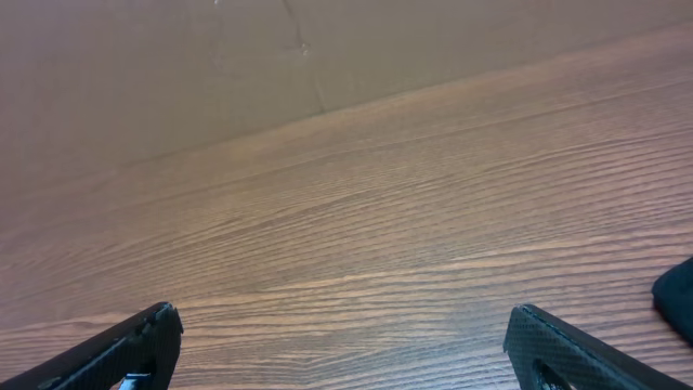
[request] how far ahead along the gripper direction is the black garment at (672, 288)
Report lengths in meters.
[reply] 0.107 m
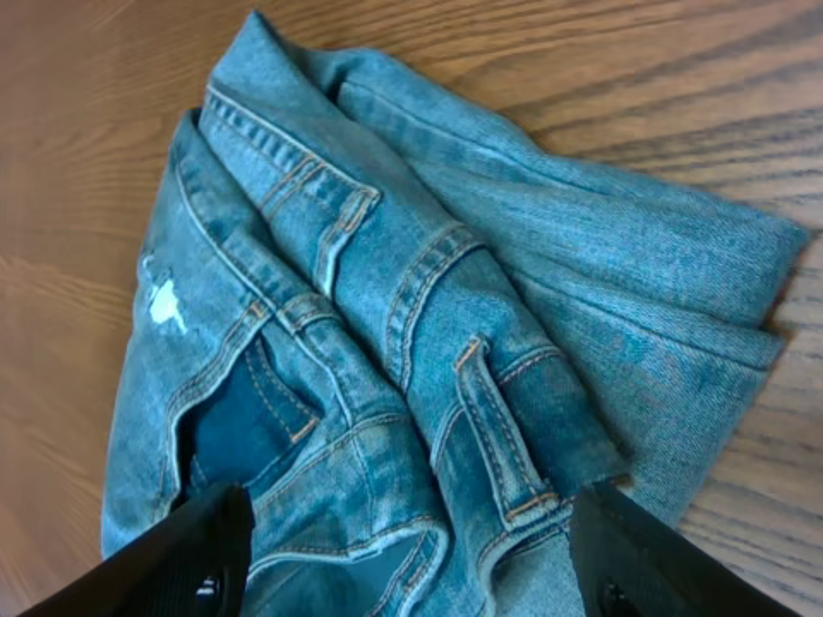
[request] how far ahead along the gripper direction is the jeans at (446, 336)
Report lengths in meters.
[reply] 0.065 m
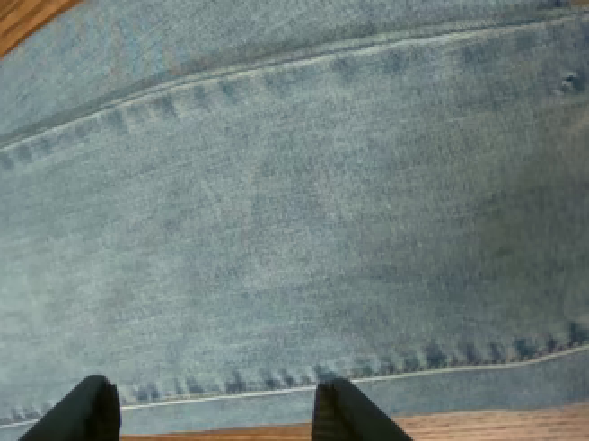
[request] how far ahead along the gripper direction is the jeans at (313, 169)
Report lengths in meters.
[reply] 0.134 m
